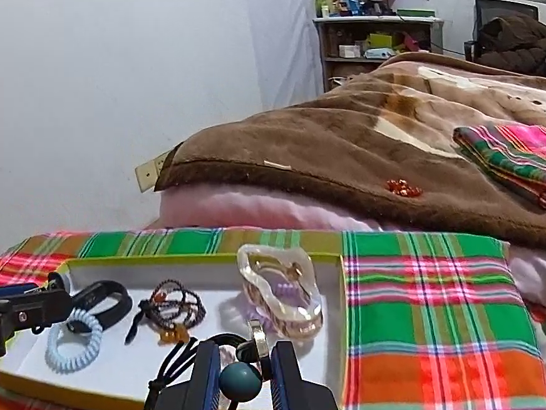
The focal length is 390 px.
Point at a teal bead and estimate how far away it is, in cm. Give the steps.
Position in the image: (238, 380)
Endpoints: (224, 367), (254, 397)
Apparent size = √((254 − 224)² + (397 − 367)²) = 42 px
Physical size ≈ 1.3 cm
Depth = focal length × physical size ÷ apparent size = 390 × 1.3 ÷ 42 = 12.1 cm
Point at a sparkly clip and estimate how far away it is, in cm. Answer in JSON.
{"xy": [301, 321], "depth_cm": 25.1}
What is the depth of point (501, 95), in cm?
80.7
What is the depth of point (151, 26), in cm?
112.4
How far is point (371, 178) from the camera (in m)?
0.533
